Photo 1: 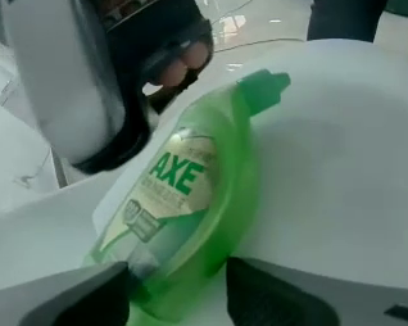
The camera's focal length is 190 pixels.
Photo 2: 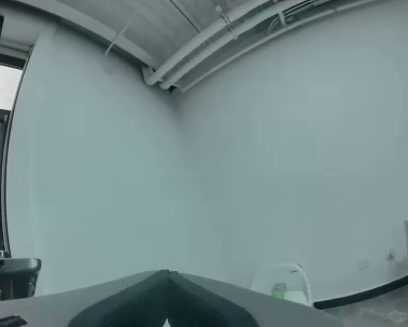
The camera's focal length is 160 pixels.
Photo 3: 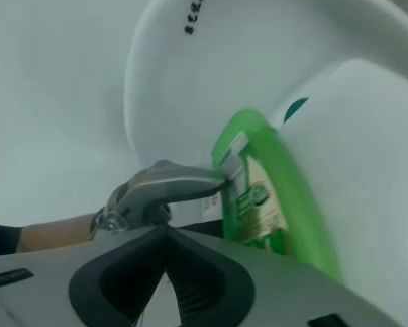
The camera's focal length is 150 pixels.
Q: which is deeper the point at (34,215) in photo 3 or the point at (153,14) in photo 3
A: The point at (34,215) in photo 3
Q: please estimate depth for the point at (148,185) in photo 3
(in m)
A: 0.123 m
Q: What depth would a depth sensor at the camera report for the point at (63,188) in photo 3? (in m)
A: 0.578 m
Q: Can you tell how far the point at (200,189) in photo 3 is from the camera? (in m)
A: 0.127 m
